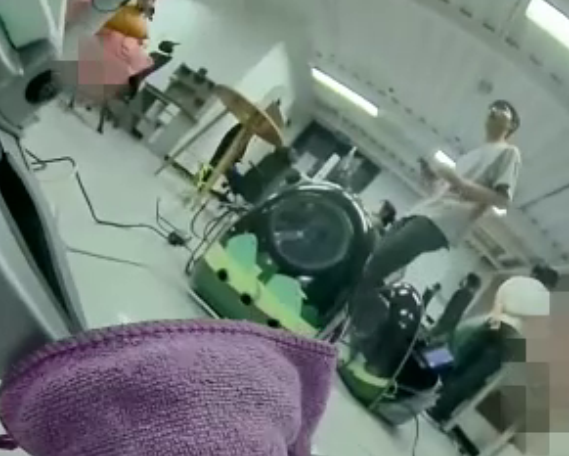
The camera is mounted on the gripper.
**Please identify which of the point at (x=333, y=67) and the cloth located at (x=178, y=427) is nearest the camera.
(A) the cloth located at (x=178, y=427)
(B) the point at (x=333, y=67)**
(A) the cloth located at (x=178, y=427)

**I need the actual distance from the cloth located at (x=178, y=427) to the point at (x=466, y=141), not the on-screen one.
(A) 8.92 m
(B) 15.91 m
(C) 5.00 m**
(C) 5.00 m

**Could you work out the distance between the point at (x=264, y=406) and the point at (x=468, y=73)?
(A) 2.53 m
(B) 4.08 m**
(B) 4.08 m

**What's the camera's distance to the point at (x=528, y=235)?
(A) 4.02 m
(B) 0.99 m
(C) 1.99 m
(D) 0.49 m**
(A) 4.02 m

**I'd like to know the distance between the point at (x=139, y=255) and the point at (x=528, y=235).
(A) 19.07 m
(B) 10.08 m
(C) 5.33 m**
(C) 5.33 m

